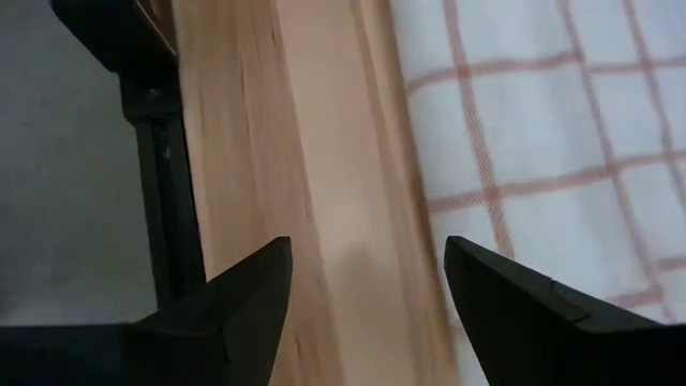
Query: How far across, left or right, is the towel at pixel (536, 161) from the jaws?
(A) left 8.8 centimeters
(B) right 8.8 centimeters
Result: B
